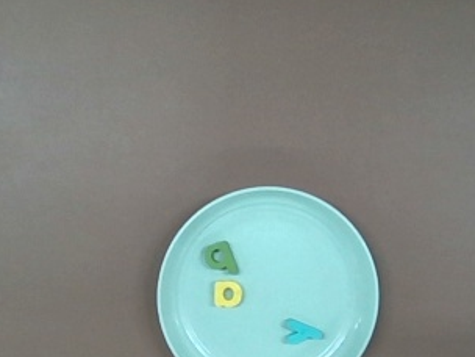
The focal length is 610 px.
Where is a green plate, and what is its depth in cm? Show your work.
Pixel: (291, 323)
Edges: (158, 296), (377, 296)
Size in pixels = 377 - 158 = 219 px
Real size ~ 19.6 cm
Depth = focal length * real size / size in pixels = 610 * 19.6 / 219 = 54.6 cm
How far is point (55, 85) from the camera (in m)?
0.55
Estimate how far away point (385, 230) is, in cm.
55.8
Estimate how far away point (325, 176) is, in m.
0.55
